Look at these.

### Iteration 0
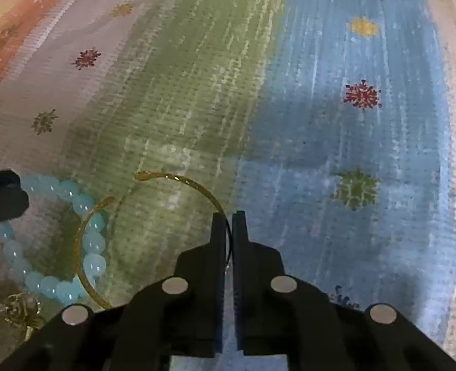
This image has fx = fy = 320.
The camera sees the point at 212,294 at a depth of 0.080 meters.
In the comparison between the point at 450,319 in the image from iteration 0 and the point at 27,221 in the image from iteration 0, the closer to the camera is the point at 450,319 in the image from iteration 0.
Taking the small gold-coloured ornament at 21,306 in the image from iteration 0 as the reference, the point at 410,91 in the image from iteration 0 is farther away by 0.024 meters.

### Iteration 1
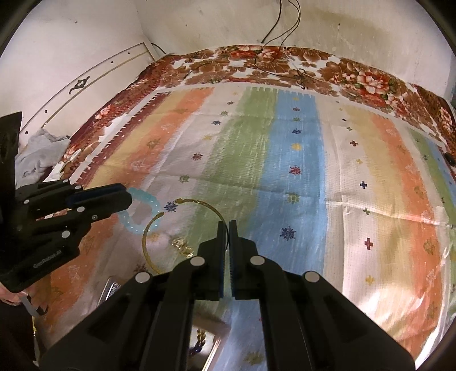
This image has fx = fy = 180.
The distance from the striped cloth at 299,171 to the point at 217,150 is 0.166 meters.
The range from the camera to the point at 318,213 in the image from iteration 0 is 0.142 meters.
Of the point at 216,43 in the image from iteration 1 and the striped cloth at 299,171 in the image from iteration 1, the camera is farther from the point at 216,43 in the image from iteration 1.

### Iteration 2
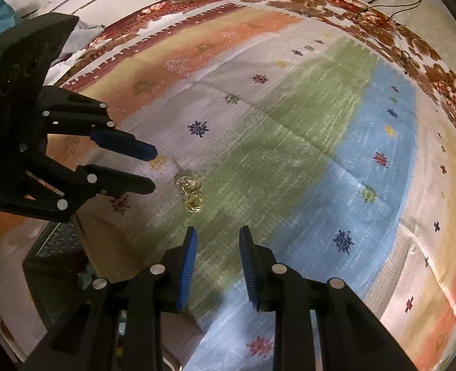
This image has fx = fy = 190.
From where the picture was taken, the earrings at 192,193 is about 0.179 meters away.
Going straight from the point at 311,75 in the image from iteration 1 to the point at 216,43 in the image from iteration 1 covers 0.619 meters.
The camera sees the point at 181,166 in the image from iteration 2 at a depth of 0.190 meters.
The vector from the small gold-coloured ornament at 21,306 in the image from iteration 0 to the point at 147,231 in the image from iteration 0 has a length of 0.087 meters.
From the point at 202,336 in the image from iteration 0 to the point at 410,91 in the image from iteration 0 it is 0.173 meters.
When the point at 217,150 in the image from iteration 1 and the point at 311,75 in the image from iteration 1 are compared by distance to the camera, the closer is the point at 217,150 in the image from iteration 1.
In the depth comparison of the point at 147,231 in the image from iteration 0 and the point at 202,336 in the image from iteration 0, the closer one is the point at 202,336 in the image from iteration 0.
